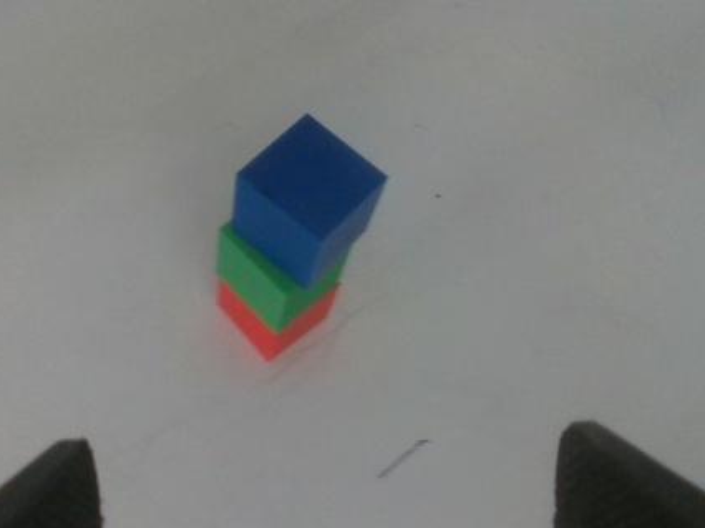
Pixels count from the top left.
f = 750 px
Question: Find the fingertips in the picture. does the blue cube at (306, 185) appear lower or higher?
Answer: higher

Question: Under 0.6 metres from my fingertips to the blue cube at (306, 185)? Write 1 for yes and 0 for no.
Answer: 1

